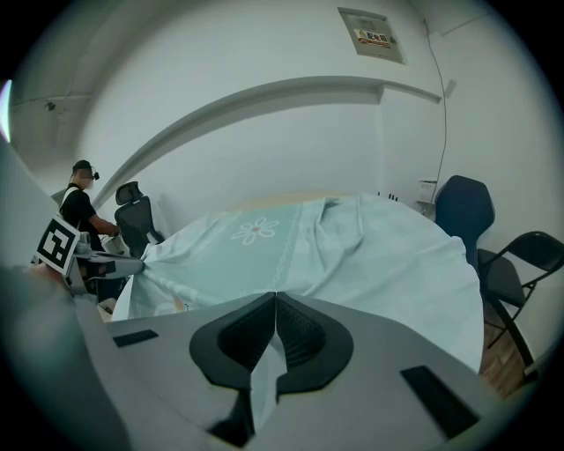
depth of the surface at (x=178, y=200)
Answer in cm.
The surface at (x=178, y=200) sits about 116.6 centimeters away.
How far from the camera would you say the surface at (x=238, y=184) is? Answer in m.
It's 1.061 meters away.
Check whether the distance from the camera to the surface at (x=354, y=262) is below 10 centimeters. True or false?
False.
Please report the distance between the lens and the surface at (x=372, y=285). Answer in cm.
The surface at (x=372, y=285) sits about 18.0 centimeters away.
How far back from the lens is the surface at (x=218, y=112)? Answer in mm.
Roughly 785 millimeters.
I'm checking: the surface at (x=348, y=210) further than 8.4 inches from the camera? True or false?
True.
